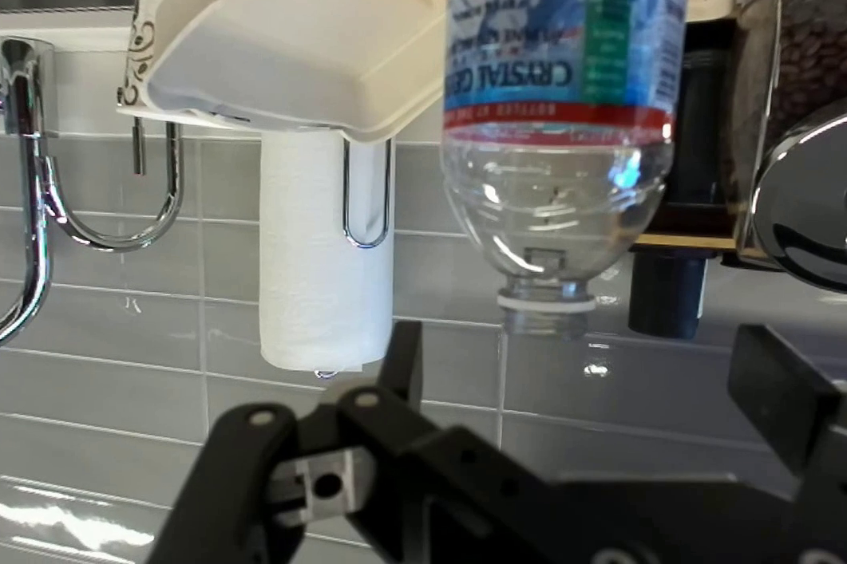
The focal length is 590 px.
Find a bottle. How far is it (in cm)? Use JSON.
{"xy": [561, 81], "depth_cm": 13.6}
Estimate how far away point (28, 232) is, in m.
0.75
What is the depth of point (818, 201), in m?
0.31
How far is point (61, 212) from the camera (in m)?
0.57
